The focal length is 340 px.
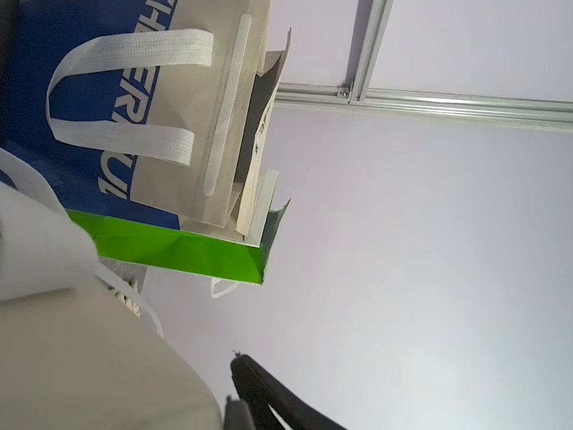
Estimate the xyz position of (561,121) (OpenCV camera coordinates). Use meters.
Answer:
(0.526, -0.172, 0.825)

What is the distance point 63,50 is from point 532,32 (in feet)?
2.354

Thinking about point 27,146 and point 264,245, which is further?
point 264,245

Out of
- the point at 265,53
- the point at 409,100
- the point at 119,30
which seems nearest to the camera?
the point at 119,30

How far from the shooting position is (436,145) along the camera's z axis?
2.741 feet

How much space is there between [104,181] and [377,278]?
62.2 cm

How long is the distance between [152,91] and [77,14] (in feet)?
0.367

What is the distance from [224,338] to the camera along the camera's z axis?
738 mm

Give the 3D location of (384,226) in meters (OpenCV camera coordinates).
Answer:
(0.196, 0.025, 0.795)

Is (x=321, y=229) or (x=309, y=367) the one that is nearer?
(x=309, y=367)

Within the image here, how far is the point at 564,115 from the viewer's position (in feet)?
2.702

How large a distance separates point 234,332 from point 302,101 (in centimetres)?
52.2

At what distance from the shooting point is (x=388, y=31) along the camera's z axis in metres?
0.685

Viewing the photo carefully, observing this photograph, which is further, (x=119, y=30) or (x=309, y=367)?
(x=309, y=367)

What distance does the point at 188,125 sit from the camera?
28.1cm

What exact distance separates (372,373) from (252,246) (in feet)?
1.575

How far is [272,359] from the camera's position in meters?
0.729

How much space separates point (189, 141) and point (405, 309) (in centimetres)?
62.2

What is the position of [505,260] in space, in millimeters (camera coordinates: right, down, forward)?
(413, 86, 784)

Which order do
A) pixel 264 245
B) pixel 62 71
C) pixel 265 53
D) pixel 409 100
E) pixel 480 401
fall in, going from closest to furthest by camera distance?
pixel 62 71
pixel 265 53
pixel 264 245
pixel 480 401
pixel 409 100

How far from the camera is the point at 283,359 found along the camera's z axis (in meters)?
0.730

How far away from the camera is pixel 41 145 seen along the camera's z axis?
270 millimetres

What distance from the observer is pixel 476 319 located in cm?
75.8
